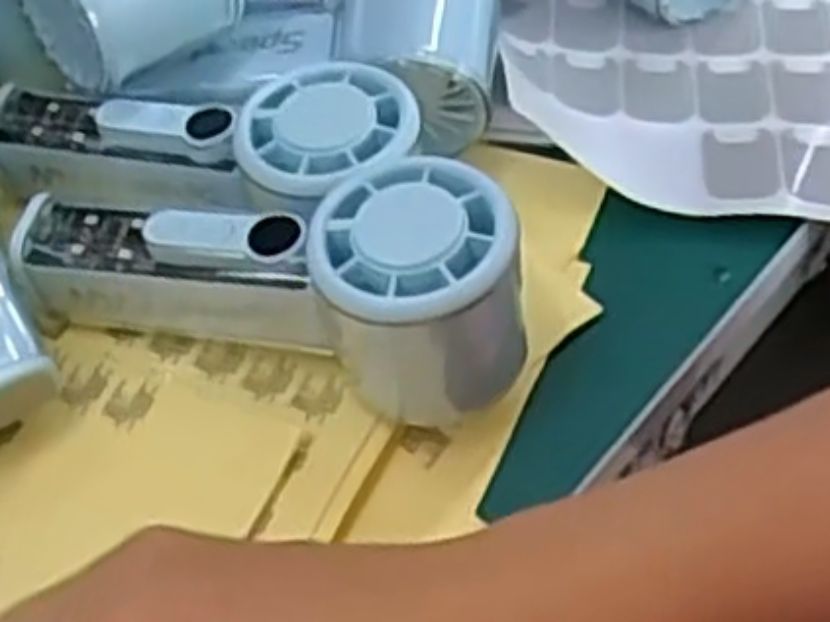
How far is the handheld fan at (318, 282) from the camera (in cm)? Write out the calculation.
Edge pixels: (15, 272), (521, 243)
Physical span ≈ 15.2 cm
Span in pixels = sqrt((521 - 15)^2 + (272 - 243)^2) = 507 px
Focal length ≈ 1280 px
Depth = focal length * physical span / span in pixels = 1280 * 15.2 / 507 = 38.4 cm
